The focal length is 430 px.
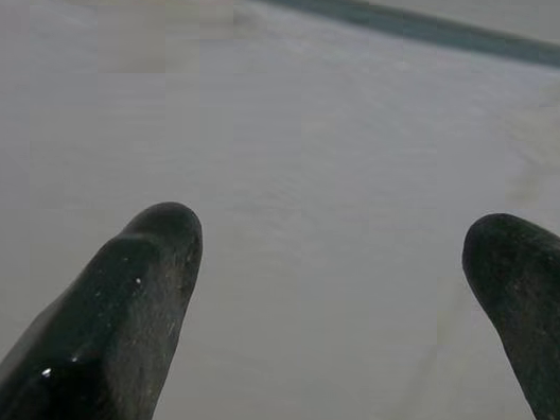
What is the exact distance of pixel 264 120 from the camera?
23.7cm

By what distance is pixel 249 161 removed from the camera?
253 millimetres

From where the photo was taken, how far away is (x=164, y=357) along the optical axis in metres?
0.083

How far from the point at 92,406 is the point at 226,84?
19.1 cm

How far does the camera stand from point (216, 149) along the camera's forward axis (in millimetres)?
249

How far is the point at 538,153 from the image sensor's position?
9.37 inches

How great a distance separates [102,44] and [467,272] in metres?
0.204

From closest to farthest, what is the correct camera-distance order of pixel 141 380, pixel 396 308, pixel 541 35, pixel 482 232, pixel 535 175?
pixel 141 380
pixel 482 232
pixel 541 35
pixel 535 175
pixel 396 308

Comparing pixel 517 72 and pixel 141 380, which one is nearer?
pixel 141 380

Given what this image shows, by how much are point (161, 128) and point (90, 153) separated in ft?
0.155

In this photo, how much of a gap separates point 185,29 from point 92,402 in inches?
7.57

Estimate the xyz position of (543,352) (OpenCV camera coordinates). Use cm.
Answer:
(4.5, 2.5, 7.2)

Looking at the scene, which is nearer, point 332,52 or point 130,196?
point 332,52

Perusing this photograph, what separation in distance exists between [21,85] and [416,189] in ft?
0.751

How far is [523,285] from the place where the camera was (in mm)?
78

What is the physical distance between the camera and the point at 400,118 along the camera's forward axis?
0.231 m

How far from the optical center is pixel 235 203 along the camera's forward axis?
0.270 m

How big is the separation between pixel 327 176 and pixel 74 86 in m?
0.147

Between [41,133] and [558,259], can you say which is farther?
[41,133]

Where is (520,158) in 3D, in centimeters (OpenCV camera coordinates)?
(14.0, -3.0, 24.1)

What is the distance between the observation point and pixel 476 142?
0.236 meters

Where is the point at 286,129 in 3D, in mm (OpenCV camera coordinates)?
(4, -45, 240)

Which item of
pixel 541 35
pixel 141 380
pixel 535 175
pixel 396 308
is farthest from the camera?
pixel 396 308
